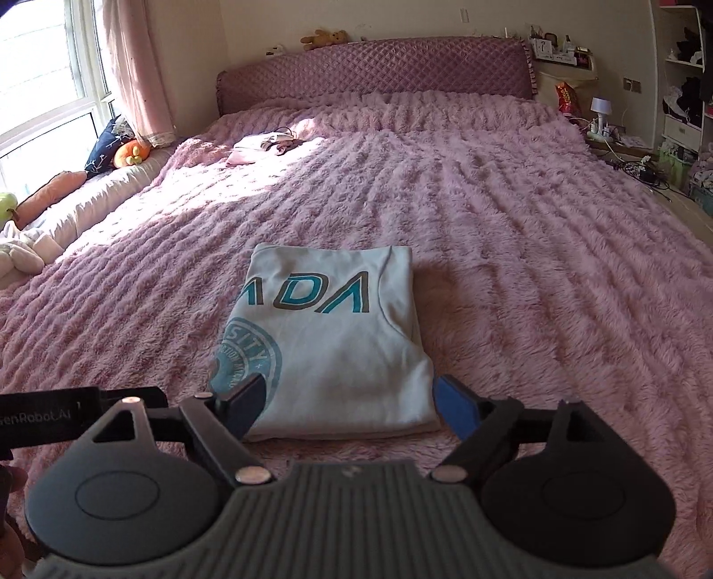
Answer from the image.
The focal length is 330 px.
the point at (514, 323) camera depth:
0.4 metres
the point at (583, 272) depth:
0.4 metres
the point at (583, 272) to the point at (128, 172) dist:
1.7 metres
depth to the point at (330, 29):
1.7 metres
the point at (330, 29) distance from the point at (514, 323):
2.3 metres
the point at (128, 172) distance from lens:
1.2 metres
the point at (571, 104) z-depth:
1.3 metres
